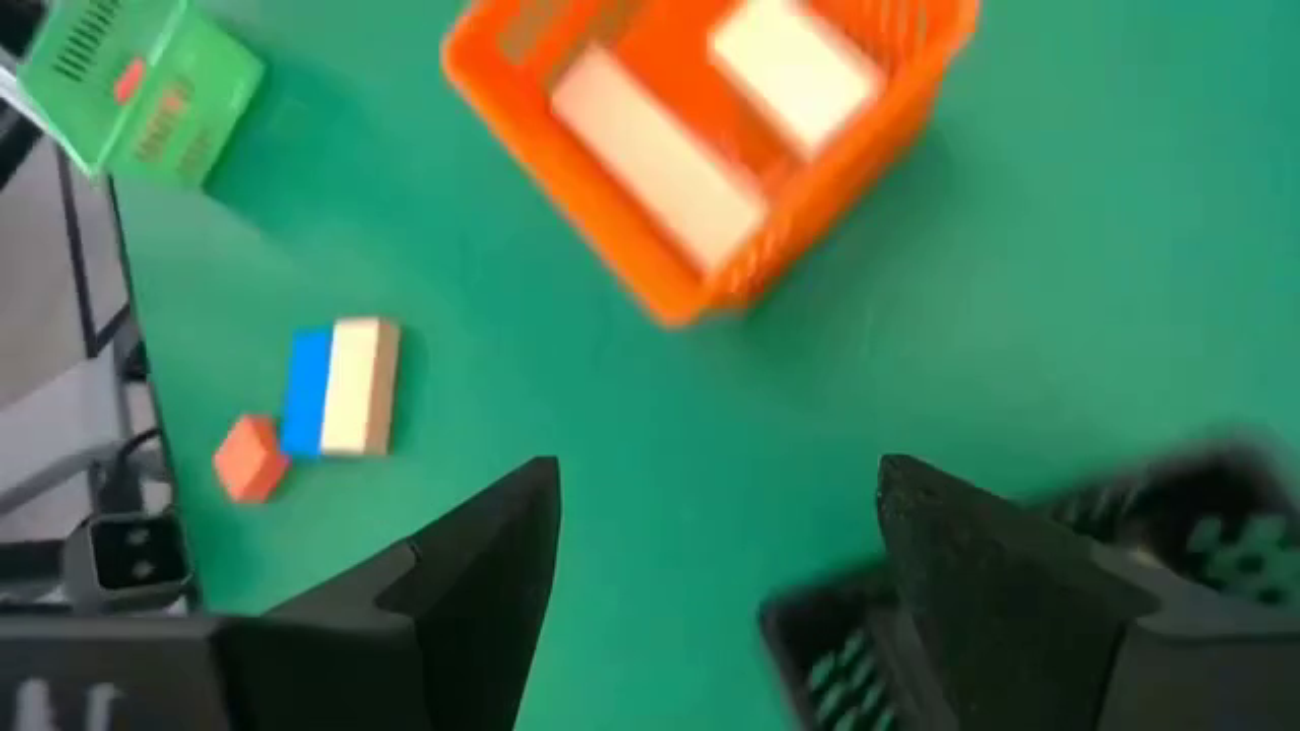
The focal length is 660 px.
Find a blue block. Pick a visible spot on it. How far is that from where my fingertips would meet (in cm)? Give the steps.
Where the fingertips would meet: at (716, 483), depth: about 10.9 cm
Blue block: at (309, 356), depth: about 31.2 cm
Forward = object depth - fingertip depth = 31.2 - 10.9 = 20.3 cm
Right of the fingertips: about -17.4 cm
Down from the fingertips: about -2.6 cm
Distance = sqrt(forward^2 + right^2 + down^2) = sqrt(20.3^2 + (-17.4)^2 + (-2.6)^2) = 26.9 cm
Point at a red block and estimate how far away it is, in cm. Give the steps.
Position in the image: (250, 463)
Edges: (230, 495), (273, 426)
Size in pixels = sqrt((273 - 230)^2 + (495 - 426)^2) = 81 px
Physical size: about 3.8 cm
Depth = focal length * physical size / size in pixels = 660 * 3.8 / 81 = 31.0 cm
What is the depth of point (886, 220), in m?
0.216
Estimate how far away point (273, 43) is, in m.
0.399
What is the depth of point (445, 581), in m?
0.064
